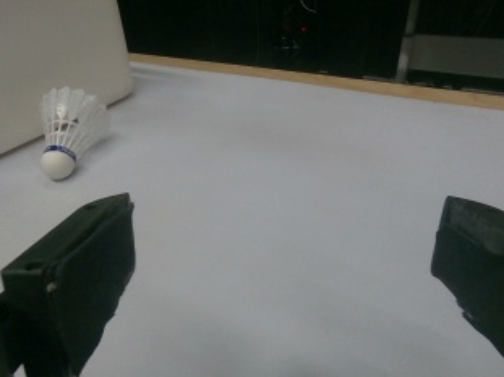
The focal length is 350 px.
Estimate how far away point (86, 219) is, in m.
0.077
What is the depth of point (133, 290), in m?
0.205
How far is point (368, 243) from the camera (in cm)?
22.3
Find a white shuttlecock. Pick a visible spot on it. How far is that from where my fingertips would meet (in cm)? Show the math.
Where the fingertips would meet: pixel (275, 220), depth ≈ 11.2 cm
White shuttlecock: pixel (72, 110), depth ≈ 31.1 cm
Ahead = object depth − fingertip depth = 31.1 − 11.2 = 19.9 cm
Right of the fingertips ≈ -16.4 cm
Down from the fingertips ≈ -8.3 cm
Straight-line distance = √(ahead² + right² + down²) = √(19.9² + (-16.4)² + (-8.3)²) = 27.1 cm
